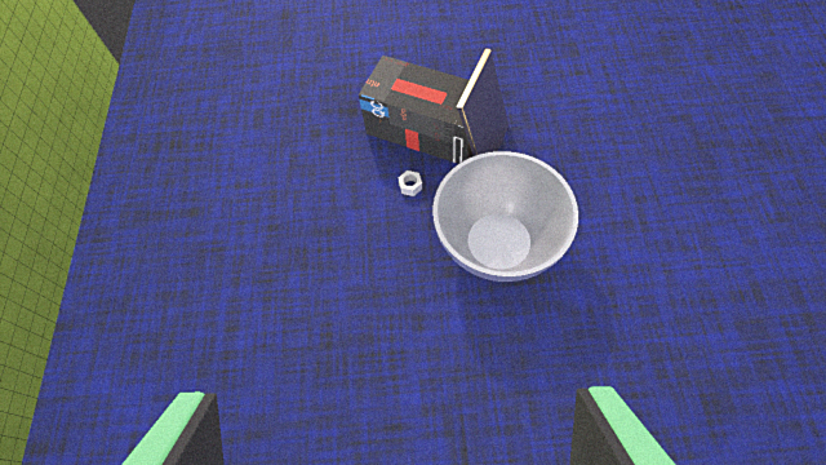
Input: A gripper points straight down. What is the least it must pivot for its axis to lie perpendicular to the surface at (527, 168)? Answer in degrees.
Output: around 78 degrees
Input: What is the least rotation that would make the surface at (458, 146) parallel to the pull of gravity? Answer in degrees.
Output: around 0 degrees
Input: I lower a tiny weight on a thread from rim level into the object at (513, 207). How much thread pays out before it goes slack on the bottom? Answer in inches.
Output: around 1.7 inches
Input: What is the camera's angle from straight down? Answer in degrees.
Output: around 28 degrees
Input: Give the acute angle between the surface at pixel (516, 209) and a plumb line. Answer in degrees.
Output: around 40 degrees
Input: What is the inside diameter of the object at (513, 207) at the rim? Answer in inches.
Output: around 3.4 inches
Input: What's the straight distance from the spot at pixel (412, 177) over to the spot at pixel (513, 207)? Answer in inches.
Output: around 3.1 inches
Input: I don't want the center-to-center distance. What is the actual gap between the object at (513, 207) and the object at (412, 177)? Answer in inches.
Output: around 1.4 inches
